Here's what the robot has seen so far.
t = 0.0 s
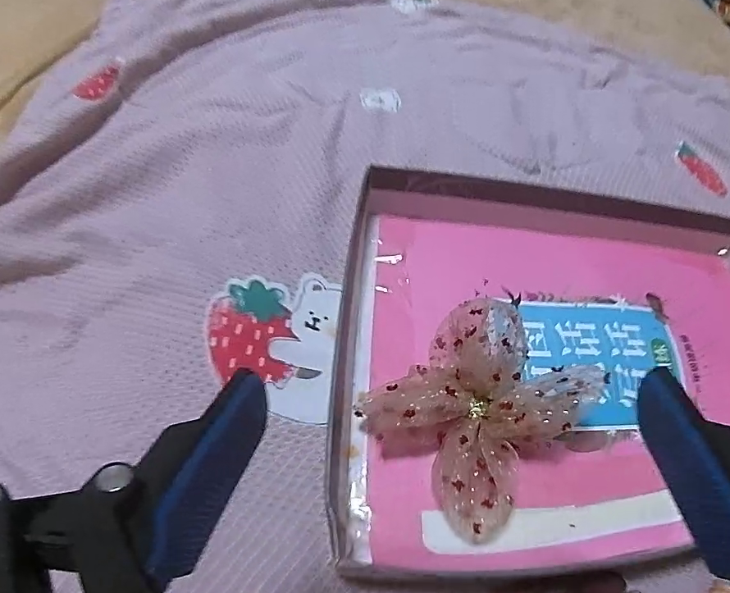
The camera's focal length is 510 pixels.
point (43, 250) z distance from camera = 10.7 inches
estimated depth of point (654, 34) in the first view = 24.1 inches
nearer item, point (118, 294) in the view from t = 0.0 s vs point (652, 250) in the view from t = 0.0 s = point (118, 294) in the view from t = 0.0 s
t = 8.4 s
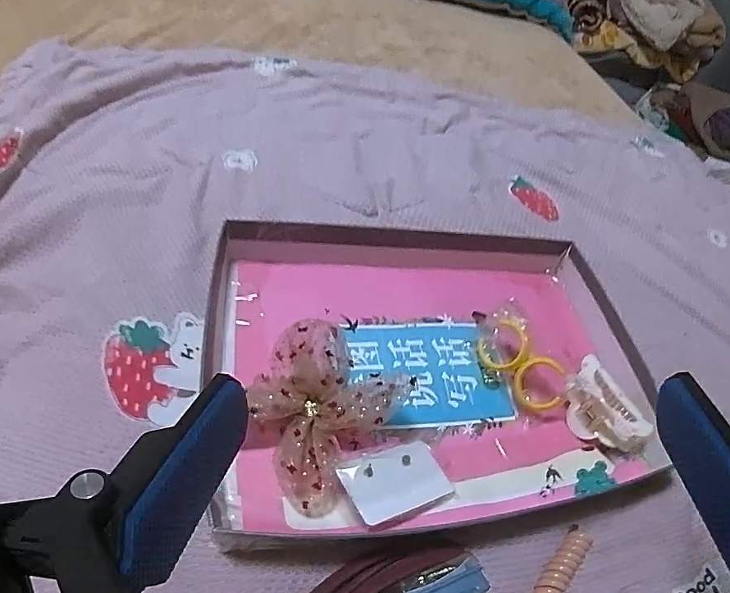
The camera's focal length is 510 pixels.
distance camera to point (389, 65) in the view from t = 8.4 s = 27.6 inches
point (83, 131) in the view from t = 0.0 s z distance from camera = 13.1 inches
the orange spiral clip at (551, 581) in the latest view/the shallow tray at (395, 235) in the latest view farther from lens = the shallow tray
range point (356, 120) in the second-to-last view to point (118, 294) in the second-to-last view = 8.5 inches
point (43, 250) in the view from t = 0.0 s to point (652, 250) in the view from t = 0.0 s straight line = 16.5 inches
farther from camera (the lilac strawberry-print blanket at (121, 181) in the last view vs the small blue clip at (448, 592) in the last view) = the lilac strawberry-print blanket
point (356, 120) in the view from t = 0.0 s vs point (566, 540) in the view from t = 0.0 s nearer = point (566, 540) in the view from t = 0.0 s
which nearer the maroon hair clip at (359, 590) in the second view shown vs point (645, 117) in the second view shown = the maroon hair clip at (359, 590) in the second view shown
